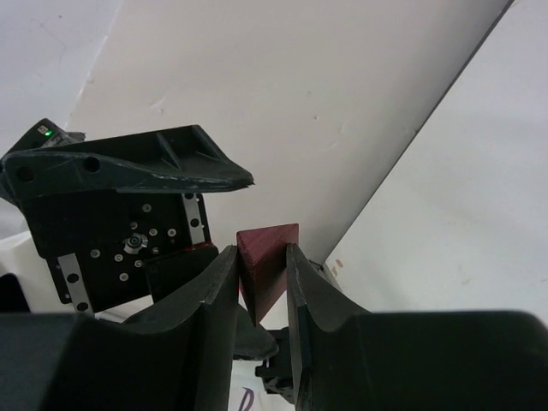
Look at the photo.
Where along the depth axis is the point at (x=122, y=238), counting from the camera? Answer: About 8 inches from the camera.
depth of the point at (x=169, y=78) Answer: Maybe 23 inches.
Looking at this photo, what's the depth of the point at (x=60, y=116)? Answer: Roughly 22 inches from the viewpoint.
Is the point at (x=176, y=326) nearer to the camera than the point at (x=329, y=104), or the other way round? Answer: The point at (x=176, y=326), it seems.
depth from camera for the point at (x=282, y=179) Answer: Approximately 28 inches.
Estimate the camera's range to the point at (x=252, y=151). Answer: 26 inches from the camera.
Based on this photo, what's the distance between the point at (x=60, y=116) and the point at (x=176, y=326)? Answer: 25 inches or so.
